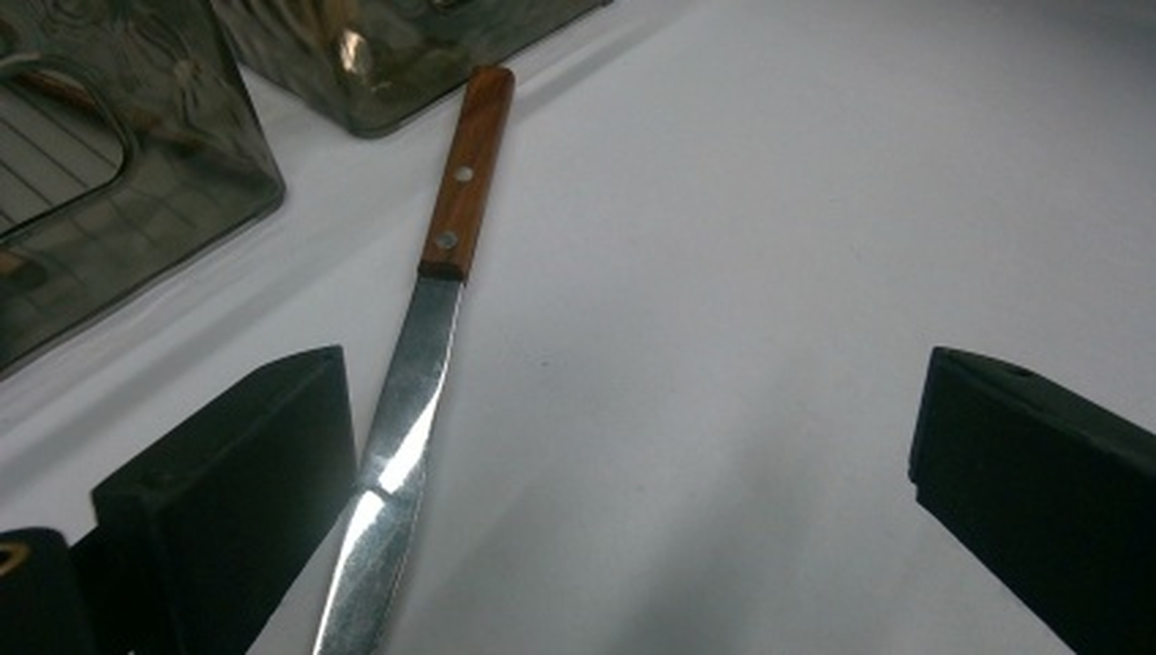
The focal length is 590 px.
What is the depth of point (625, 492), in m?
0.136
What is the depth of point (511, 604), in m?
0.121
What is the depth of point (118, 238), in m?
0.147
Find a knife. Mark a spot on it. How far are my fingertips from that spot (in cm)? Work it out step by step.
Where the fingertips would meet: at (628, 366), depth: about 11.4 cm
Knife: at (437, 315), depth: about 15.5 cm
Forward = object depth - fingertip depth = 15.5 - 11.4 = 4.1 cm
Right of the fingertips: about -4.7 cm
Down from the fingertips: about -1.1 cm
Distance = sqrt(forward^2 + right^2 + down^2) = sqrt(4.1^2 + (-4.7)^2 + (-1.1)^2) = 6.3 cm
